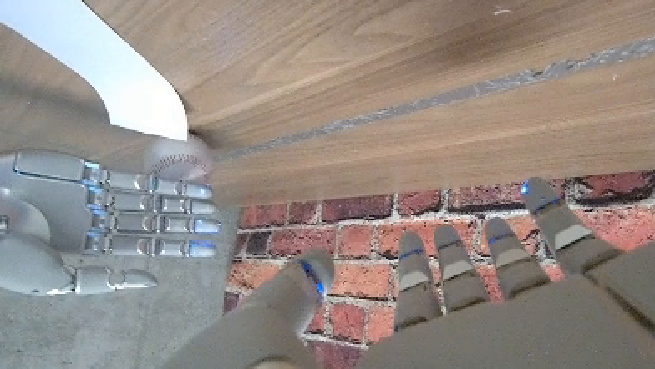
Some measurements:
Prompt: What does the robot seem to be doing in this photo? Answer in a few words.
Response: Handling a ball

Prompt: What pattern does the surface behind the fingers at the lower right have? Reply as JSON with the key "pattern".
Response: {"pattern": "red brick"}

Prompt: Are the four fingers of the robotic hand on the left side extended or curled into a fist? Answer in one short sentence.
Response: The four fingers are extended.

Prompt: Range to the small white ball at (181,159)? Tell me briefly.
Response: It's about 18.9 inches away.

